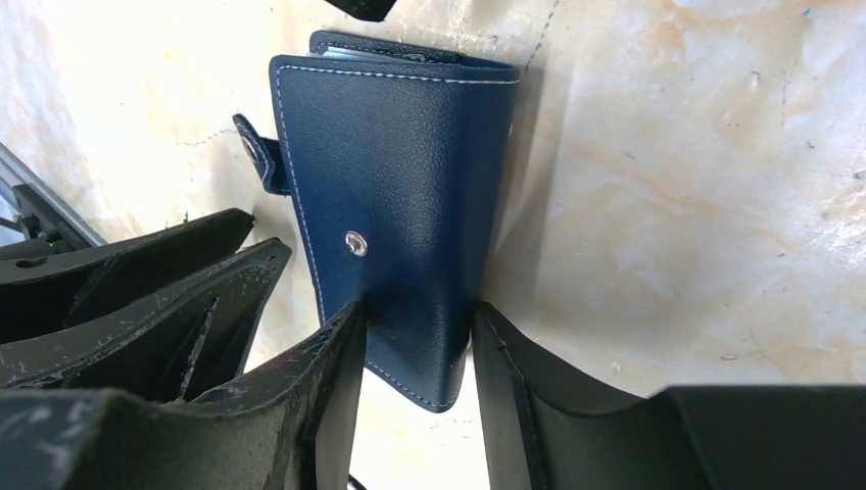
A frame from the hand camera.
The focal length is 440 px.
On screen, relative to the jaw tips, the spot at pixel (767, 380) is lower.
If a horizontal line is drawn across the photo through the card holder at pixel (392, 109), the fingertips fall below it.
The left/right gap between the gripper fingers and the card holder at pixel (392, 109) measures 0.6 cm left.
